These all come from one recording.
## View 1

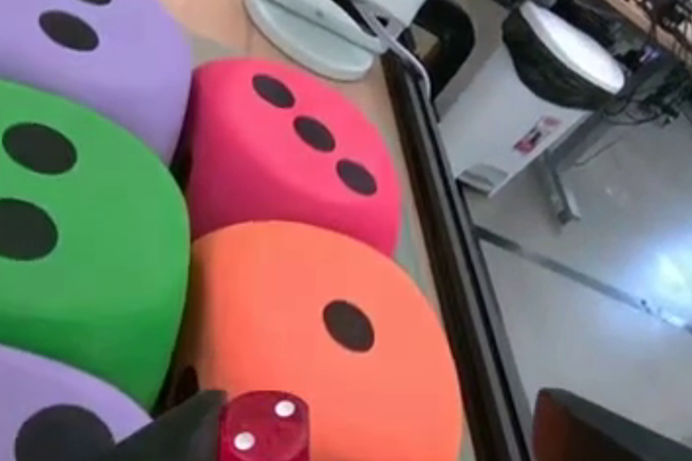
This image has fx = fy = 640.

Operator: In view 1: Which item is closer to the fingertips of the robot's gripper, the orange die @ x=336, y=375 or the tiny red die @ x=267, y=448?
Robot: the tiny red die
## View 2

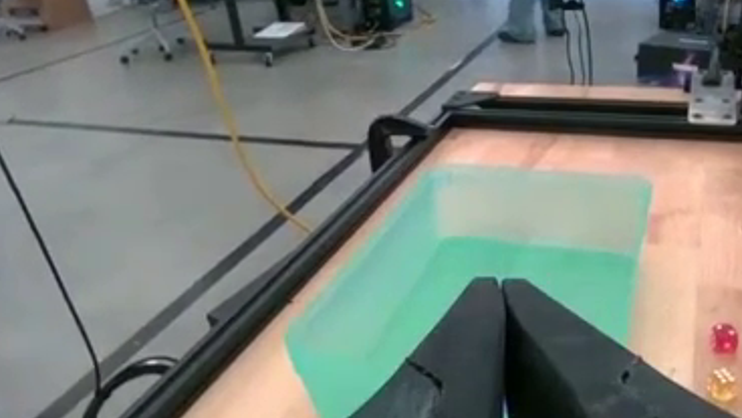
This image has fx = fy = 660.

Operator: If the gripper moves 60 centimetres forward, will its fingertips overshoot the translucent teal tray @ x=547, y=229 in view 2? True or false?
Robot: true
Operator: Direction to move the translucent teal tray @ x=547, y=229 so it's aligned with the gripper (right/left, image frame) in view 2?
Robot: left
